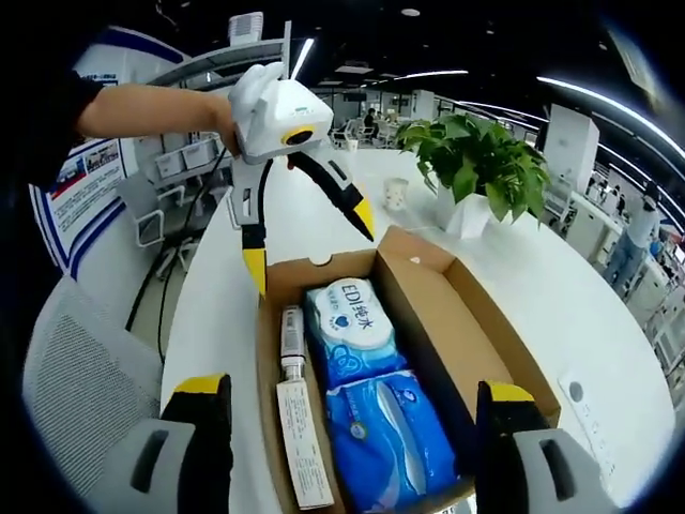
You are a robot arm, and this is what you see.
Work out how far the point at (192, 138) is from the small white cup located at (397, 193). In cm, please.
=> 268.2 cm
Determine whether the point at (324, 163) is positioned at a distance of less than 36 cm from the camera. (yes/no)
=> yes
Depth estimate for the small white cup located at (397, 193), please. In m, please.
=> 0.576 m
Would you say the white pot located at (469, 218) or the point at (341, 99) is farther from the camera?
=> the point at (341, 99)
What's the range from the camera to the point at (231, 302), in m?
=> 0.335 m
